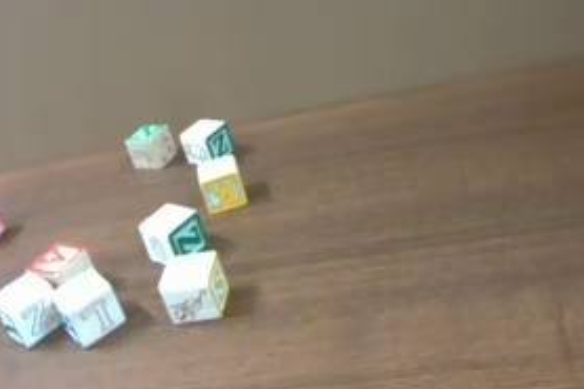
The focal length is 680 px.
Suppose a hand passes sideways just in front of the lens, blocking the pale-faced cube seen at (30, 318) later than the plain cube seen at (194, 284). From which side, left or right, did it enter? -> right
If the aim is to nudge the plain cube seen at (194, 284) so it ends up further from the pale-faced cube seen at (30, 318), should the gripper contact the plain cube seen at (194, 284) on its left or right side from the camera's perspective? -> left
In a Cartesian frame with y pointing up over the image, would subtracting the y of the yellow-faced cube seen at (217, 171) from the y of the plain cube seen at (194, 284) give a positive or negative number? -> negative
